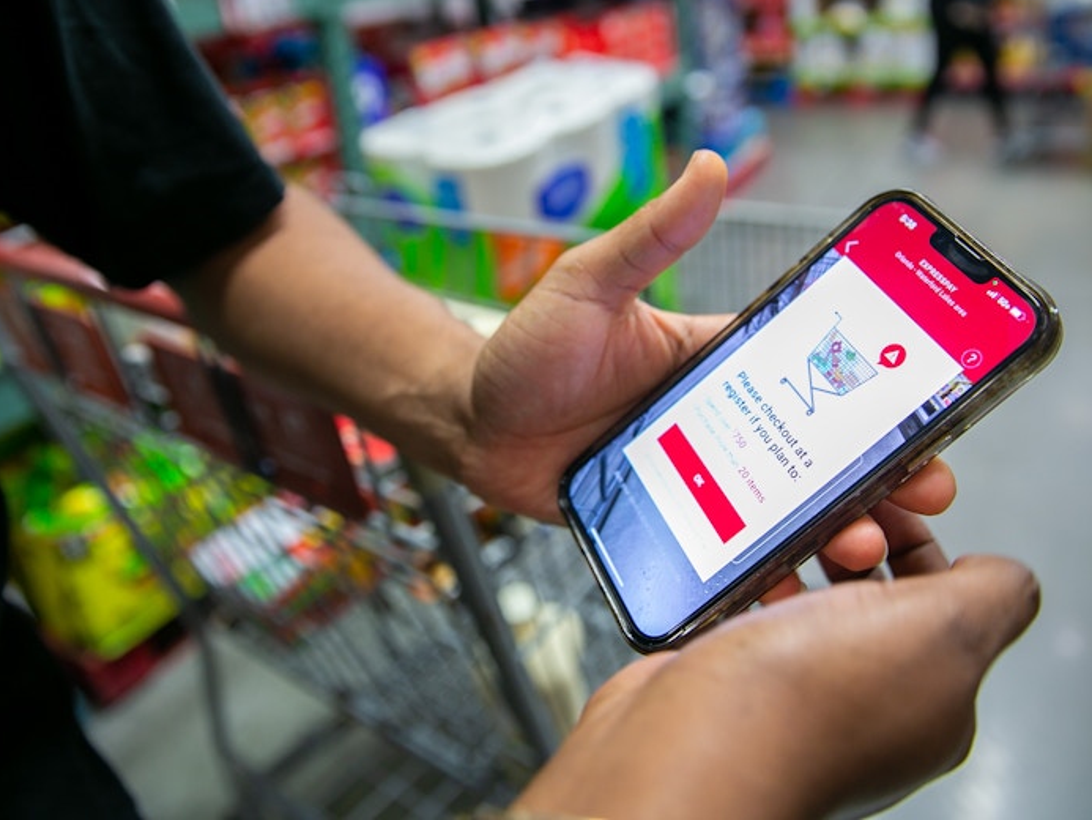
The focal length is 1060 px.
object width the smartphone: 0.061 m.
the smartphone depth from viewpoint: 0.279 m.
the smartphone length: 0.136 m.
